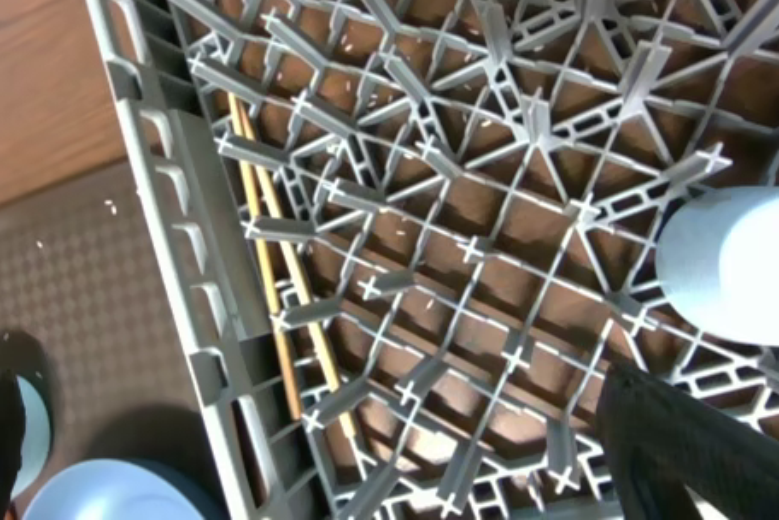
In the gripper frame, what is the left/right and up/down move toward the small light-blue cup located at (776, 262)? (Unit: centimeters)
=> 16.7 right / 2.9 down
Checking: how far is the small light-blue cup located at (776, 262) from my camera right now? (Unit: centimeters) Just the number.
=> 20.0
